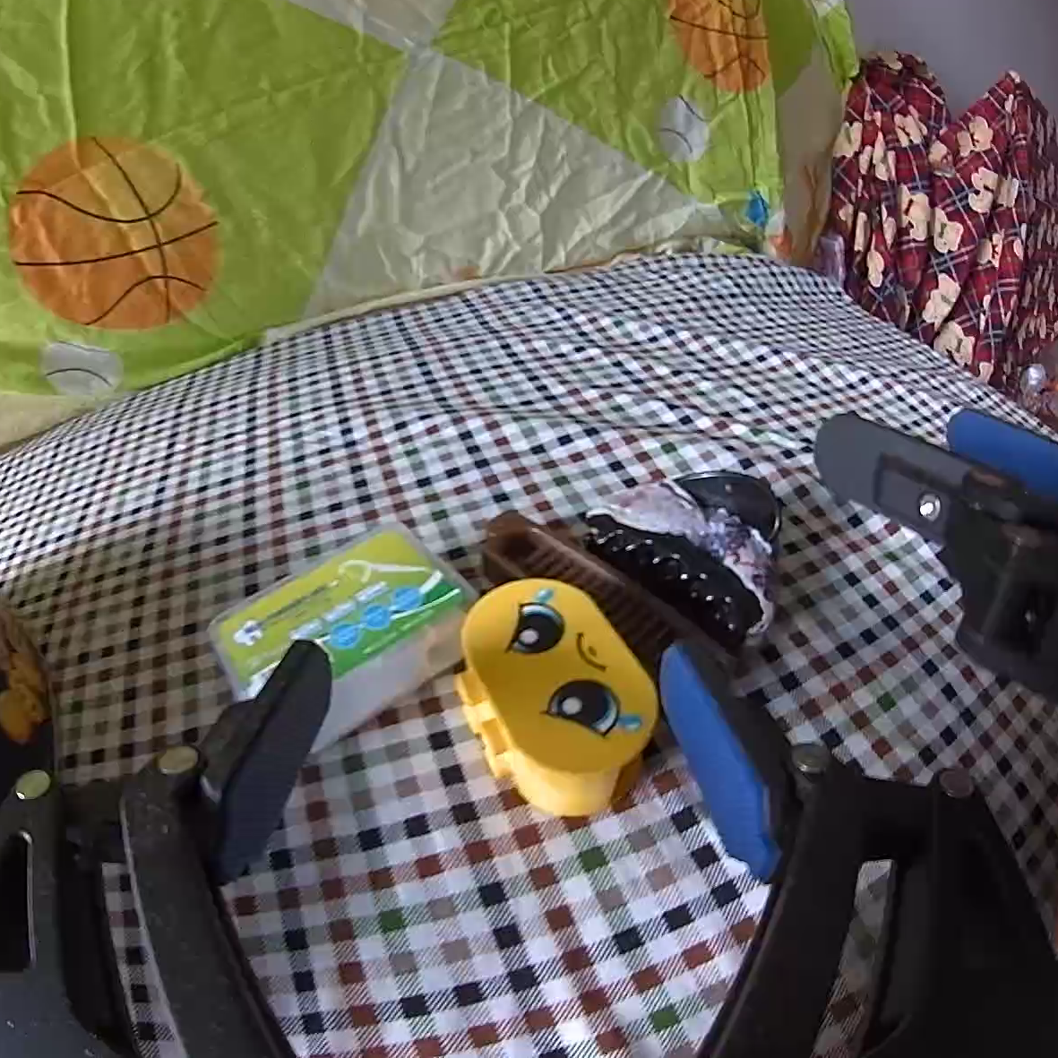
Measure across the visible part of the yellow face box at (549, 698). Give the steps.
Physical size ≈ 4.5 cm
Edge pixels: (483, 748), (624, 642)
Size in the image = √((624 − 483)² + (748 − 642)²) = 176 px
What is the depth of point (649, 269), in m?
0.44
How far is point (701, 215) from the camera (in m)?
0.45
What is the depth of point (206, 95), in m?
0.24
